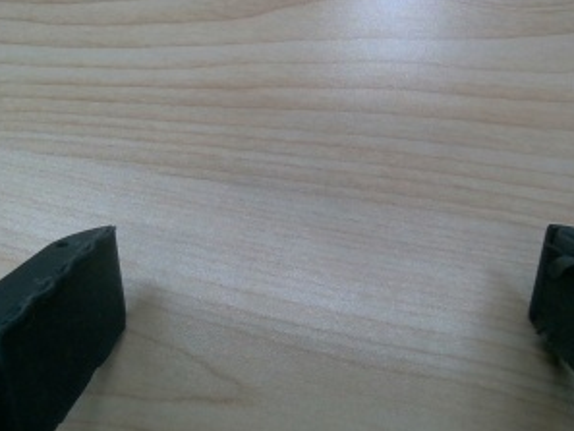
Please report the distance between the lens and point [464, 223]. Roughly is fine. Tell me briefly. -> 11 cm from the camera.
Estimate how far from the lens point [406, 84] is. Roughly is fine. Tell me briefly. -> Close to 13 cm.
Point [105, 33] — depth? Roughly is fine. Tell me briefly. -> 14 cm.
Compare the depth of point [306, 159] and point [482, 391]; which is closer to the camera? Tell me briefly. -> I'd say point [482, 391].
What's the camera depth reading for point [190, 128]? Roughly is fine. Tell me briefly. -> 12 cm, roughly.
Quick one: depth of point [408, 254]? Roughly is fine. Tell me briefly. -> Roughly 11 cm.
Give an estimate of the distance between point [190, 128] and point [482, 391]. Roughly is fine. Tell me briefly. -> It's about 10 cm.
